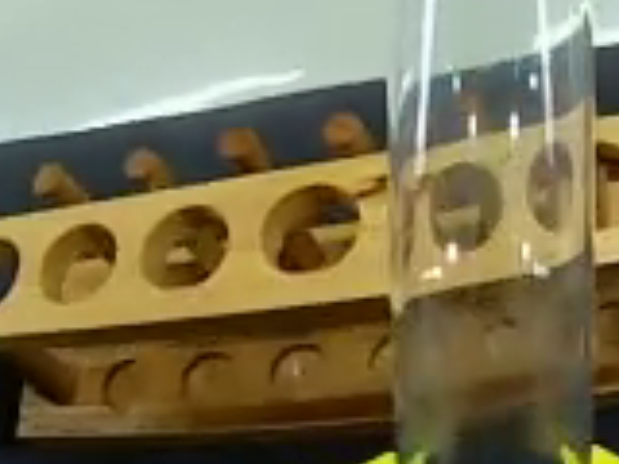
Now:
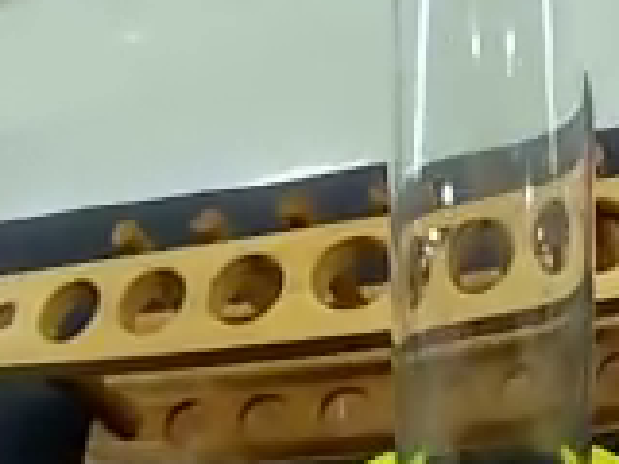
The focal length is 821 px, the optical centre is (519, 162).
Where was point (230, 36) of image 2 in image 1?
out of view
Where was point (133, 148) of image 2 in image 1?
[69, 64]
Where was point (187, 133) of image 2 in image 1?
[124, 46]
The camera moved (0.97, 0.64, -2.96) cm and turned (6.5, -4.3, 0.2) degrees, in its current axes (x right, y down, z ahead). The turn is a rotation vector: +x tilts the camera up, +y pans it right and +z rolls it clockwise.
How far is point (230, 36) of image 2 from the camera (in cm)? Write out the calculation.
Match in image 1: out of view, so can't triangulate
Depth by eye ≈ 189.1 cm
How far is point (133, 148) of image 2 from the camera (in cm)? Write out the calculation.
Match in image 1: (69, 64)
Lens distortion: too large to triangulate
Depth by eye ≈ 165.9 cm
